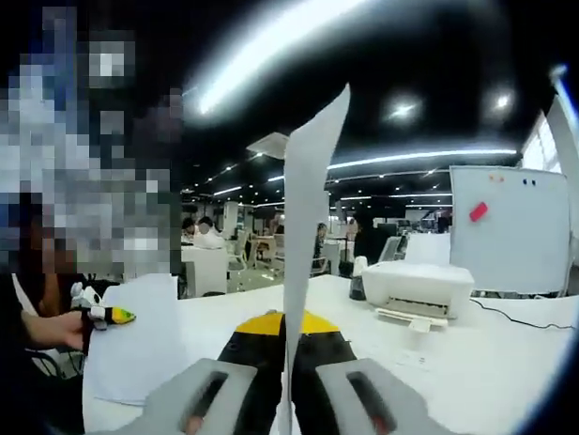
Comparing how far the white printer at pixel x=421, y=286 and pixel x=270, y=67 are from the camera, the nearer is the white printer at pixel x=421, y=286.
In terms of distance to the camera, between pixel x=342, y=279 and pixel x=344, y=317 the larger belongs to pixel x=342, y=279.
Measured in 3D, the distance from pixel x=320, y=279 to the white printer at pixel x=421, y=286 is 24.0 inches.
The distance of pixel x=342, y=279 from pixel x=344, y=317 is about 20.0 inches.
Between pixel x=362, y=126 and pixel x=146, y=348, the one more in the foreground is pixel x=146, y=348.
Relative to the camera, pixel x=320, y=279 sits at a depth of 41.3 inches.
